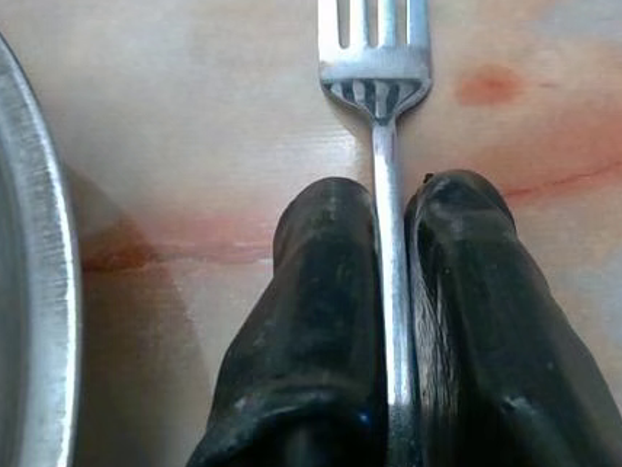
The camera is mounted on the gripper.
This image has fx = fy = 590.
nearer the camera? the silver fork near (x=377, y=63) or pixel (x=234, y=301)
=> pixel (x=234, y=301)
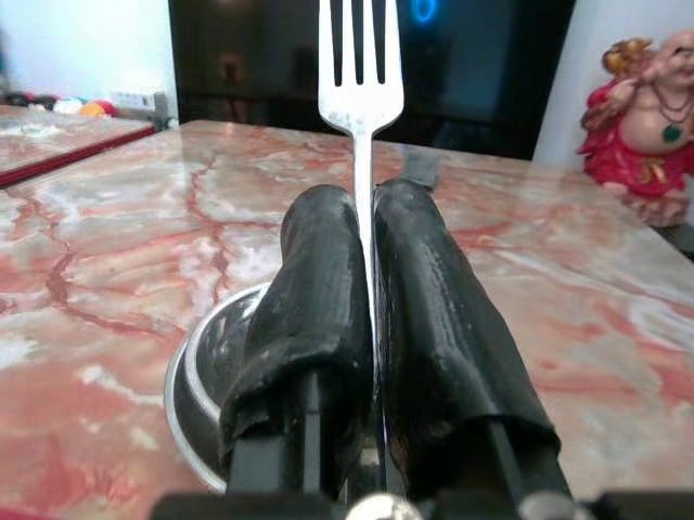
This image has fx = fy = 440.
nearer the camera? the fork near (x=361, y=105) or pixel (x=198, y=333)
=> the fork near (x=361, y=105)
